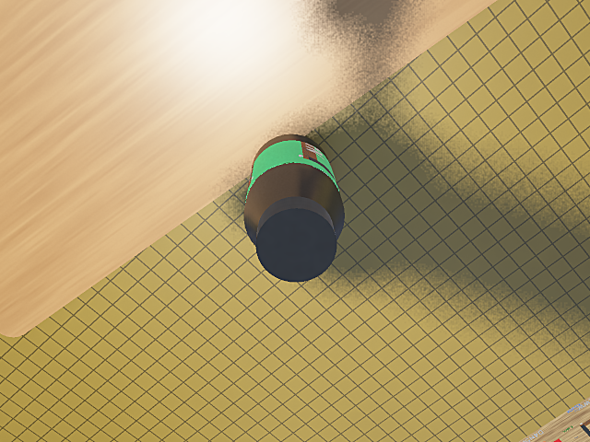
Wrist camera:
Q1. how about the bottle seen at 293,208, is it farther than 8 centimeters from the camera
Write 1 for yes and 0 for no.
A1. 1

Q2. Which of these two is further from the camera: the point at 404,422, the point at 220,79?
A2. As for the point at 404,422 and the point at 220,79, the farther away is the point at 404,422.

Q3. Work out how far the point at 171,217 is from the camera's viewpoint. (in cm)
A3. The z-distance from the camera to the point at 171,217 is 28.8 centimeters.

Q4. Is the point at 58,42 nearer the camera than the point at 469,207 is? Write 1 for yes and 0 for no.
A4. 1

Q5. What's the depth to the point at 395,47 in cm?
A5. The depth of the point at 395,47 is 25.8 centimeters.

